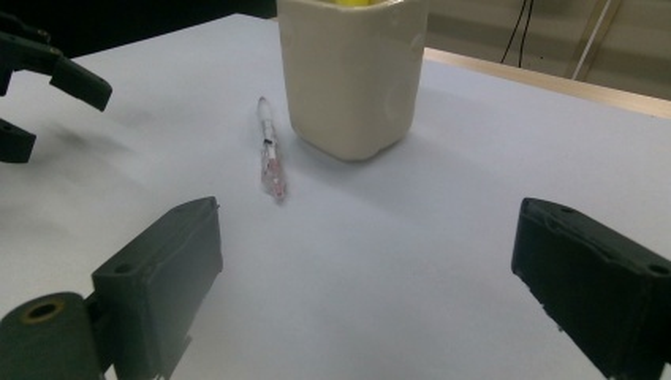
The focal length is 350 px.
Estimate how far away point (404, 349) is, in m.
0.152
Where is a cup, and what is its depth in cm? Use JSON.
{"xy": [353, 75], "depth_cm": 20.6}
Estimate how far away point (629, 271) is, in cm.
6.2
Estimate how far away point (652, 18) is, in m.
1.055
